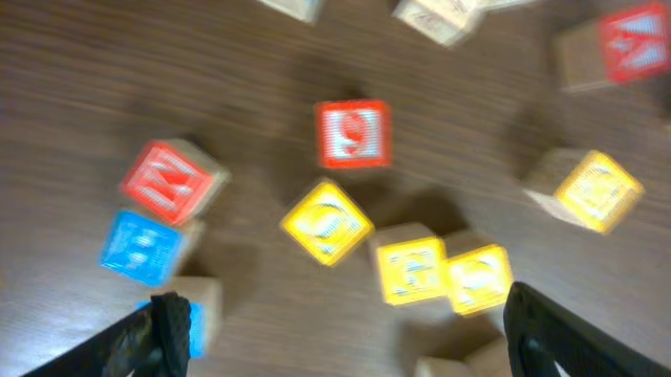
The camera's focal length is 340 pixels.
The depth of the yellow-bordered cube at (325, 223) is 16.4cm.
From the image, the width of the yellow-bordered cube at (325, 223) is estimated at 3.4cm.
